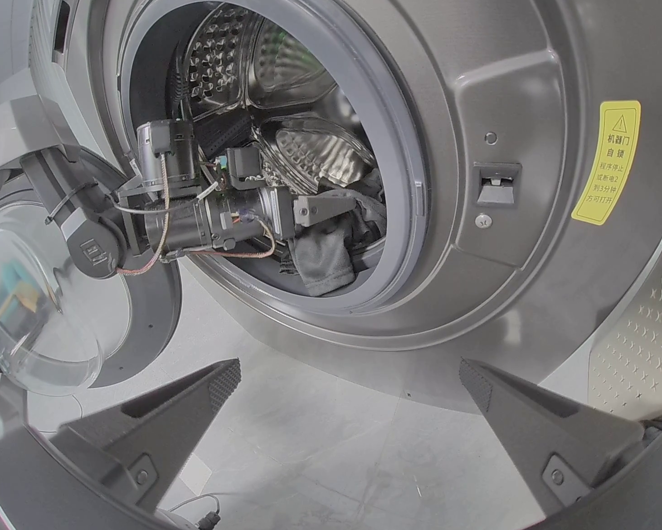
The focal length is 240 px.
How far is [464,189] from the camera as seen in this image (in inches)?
3.80

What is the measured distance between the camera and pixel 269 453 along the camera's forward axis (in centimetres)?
43.6

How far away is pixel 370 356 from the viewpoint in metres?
0.306

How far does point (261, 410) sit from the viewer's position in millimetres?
512

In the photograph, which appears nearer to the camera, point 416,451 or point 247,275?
point 247,275

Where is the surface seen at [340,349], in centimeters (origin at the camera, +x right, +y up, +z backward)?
(1.3, -12.5, -34.1)

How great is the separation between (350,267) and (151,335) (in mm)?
375

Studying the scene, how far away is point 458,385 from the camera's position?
0.894 ft

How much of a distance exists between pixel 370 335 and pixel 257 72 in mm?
535

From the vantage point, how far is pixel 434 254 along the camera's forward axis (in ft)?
0.439

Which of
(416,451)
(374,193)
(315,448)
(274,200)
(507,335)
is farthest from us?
(315,448)

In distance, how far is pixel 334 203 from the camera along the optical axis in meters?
0.238

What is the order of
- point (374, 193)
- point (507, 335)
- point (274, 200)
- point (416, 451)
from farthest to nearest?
1. point (416, 451)
2. point (374, 193)
3. point (274, 200)
4. point (507, 335)

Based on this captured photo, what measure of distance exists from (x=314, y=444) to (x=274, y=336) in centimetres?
24.6

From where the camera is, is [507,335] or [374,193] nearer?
[507,335]

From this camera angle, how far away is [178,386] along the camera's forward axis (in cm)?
6.8

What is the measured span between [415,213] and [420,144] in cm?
3.8

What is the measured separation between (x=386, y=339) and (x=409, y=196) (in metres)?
0.180

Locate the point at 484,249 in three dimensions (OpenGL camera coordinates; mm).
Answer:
(83, 7, -113)

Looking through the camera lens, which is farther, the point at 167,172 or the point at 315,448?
the point at 315,448

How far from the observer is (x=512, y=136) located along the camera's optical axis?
68mm

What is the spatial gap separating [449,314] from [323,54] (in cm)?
18.4

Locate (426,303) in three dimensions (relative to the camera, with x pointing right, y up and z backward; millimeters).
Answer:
(73, -31, -171)
